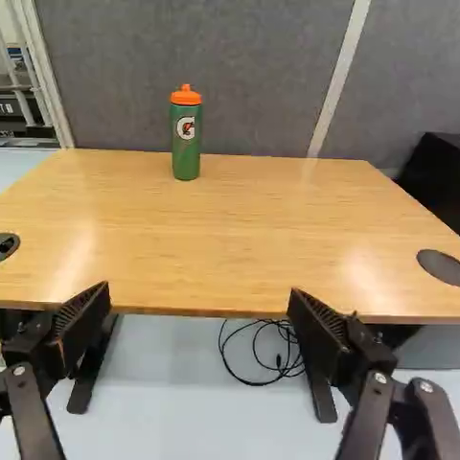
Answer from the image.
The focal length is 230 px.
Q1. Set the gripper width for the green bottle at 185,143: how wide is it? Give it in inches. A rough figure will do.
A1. Somewhere near 3 in.

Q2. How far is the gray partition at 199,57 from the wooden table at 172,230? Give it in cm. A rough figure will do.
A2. About 53 cm apart.

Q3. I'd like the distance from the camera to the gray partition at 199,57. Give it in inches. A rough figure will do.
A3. That's 25 in.

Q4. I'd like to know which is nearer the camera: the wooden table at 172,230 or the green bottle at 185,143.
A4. Going with the wooden table.

